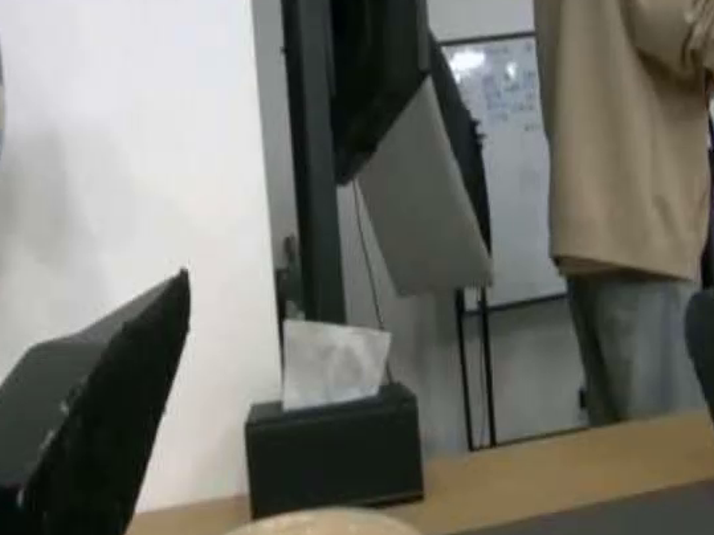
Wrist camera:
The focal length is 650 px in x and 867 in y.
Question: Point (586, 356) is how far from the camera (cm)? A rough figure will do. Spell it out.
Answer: One hundred fifty-five centimetres.

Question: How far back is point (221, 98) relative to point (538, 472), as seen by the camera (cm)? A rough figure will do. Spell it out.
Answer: Twelve centimetres.

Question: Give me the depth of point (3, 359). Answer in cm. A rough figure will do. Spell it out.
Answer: Eighty-six centimetres.

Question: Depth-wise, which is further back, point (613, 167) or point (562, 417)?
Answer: Point (562, 417).

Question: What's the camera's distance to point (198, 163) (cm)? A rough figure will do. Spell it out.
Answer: Eighty-nine centimetres.

